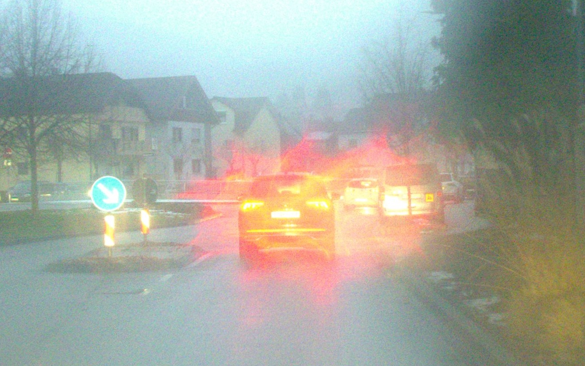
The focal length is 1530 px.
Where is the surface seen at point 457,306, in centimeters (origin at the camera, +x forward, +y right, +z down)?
(1700, 183, 136)

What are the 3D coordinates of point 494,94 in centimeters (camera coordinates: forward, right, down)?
(3765, 495, -215)

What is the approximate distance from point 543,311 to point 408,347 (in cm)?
150

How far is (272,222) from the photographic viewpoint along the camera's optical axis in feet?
90.7

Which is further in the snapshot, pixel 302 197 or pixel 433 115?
pixel 433 115

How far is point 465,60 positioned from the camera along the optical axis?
38.4 meters

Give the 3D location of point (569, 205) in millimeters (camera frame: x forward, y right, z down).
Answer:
(12780, 2307, 186)

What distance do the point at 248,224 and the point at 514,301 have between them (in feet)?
41.8

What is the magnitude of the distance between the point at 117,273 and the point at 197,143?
2579 mm

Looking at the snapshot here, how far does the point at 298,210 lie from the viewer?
1090 inches

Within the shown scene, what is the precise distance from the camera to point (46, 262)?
25918 mm

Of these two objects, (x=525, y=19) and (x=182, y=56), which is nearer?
(x=182, y=56)

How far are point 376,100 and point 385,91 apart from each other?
15.8 inches

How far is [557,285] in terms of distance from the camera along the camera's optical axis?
42.0 ft

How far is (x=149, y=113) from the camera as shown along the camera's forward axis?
2617cm

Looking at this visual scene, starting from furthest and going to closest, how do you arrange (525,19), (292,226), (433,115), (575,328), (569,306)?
(433,115) → (525,19) → (292,226) → (569,306) → (575,328)

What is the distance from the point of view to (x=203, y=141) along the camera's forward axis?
26175mm

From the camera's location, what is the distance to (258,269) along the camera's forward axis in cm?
2764

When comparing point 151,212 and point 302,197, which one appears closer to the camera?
point 302,197

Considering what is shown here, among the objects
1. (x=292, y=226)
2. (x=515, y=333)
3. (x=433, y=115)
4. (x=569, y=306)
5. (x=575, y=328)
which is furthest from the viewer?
(x=433, y=115)

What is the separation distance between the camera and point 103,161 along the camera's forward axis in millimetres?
25973

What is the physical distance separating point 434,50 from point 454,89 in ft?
4.35

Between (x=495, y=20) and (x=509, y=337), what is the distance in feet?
82.5
